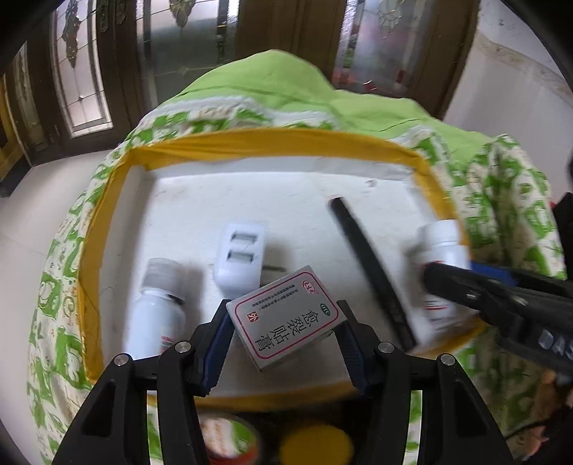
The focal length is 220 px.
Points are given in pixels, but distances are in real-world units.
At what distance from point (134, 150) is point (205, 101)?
0.315ft

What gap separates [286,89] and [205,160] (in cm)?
14.6

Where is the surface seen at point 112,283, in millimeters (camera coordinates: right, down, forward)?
(-123, 27, 122)

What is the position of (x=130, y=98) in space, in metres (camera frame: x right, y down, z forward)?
(-0.820, -0.798, 0.761)

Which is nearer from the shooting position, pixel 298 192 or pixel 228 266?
pixel 228 266

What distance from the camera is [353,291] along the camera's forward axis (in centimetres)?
15.7

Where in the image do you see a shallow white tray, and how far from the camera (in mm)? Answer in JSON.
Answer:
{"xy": [118, 185], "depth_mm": 135}

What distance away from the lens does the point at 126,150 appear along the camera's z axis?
200mm

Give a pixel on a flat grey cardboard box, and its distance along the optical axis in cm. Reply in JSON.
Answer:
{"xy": [285, 317], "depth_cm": 9.1}

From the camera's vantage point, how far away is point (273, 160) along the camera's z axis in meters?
0.190

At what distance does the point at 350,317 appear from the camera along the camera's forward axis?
96 mm

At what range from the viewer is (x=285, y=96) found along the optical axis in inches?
8.57

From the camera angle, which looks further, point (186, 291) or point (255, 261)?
point (186, 291)

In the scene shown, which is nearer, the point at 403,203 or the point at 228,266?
the point at 228,266

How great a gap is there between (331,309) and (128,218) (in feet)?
0.551

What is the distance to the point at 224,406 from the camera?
0.274ft

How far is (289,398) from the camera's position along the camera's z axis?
91mm

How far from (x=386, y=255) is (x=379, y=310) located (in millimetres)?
50

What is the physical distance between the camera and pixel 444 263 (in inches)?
4.30
